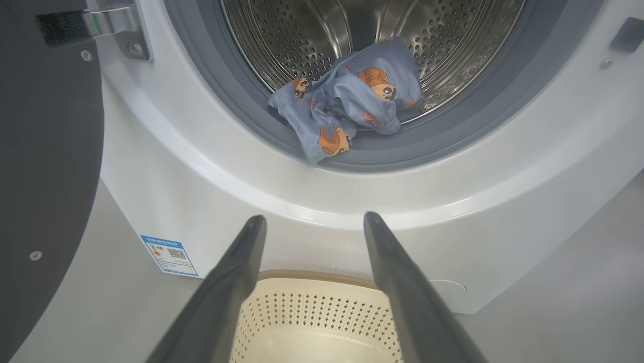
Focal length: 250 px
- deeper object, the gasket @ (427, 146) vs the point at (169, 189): point at (169, 189)
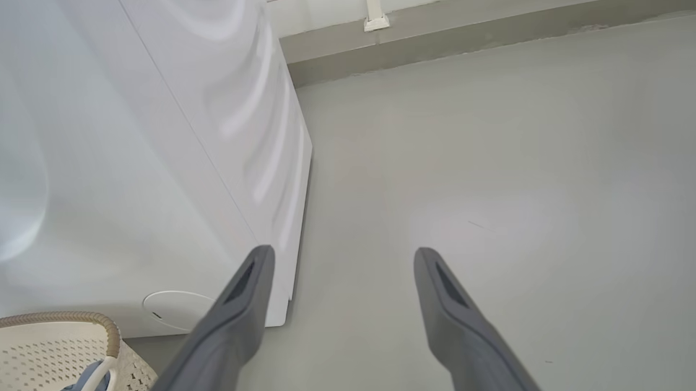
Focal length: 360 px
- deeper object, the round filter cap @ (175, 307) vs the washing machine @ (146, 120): round filter cap
